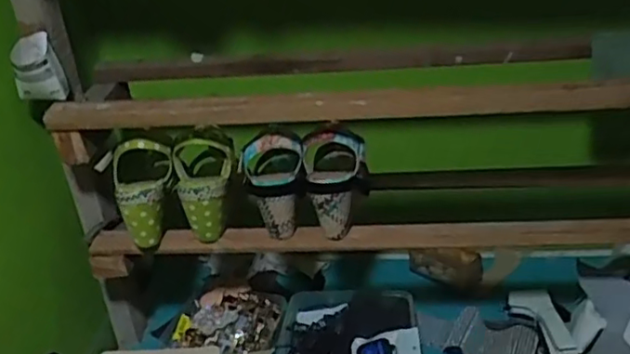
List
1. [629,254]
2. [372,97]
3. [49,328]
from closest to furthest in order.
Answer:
[372,97], [49,328], [629,254]

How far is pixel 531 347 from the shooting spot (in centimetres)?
95.4

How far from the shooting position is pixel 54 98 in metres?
0.816

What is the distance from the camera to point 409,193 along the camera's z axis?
1.028 metres

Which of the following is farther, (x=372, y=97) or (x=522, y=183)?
(x=522, y=183)

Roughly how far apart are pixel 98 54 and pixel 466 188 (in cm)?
65.4

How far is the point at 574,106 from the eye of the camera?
29.76 inches

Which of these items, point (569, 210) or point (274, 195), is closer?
point (274, 195)

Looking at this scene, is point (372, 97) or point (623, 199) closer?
point (372, 97)

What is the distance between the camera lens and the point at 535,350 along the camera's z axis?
3.114 feet

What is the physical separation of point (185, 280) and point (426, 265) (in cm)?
47.9

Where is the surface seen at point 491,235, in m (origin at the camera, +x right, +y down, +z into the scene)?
(0.232, 0.077, 0.825)

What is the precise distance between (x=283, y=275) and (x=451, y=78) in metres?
0.503

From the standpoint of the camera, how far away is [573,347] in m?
0.893

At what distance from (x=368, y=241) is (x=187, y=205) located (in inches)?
9.59

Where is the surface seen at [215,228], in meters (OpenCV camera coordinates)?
(-0.134, 0.068, 0.841)

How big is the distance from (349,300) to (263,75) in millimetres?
387

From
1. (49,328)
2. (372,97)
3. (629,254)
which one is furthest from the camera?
(629,254)

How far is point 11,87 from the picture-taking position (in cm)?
83.5

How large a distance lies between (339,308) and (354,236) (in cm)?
23.0

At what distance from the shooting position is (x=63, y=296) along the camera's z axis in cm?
93.5

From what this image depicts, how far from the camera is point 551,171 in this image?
1.012 m

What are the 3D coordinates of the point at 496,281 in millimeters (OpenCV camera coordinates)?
(340, 195, 1170)
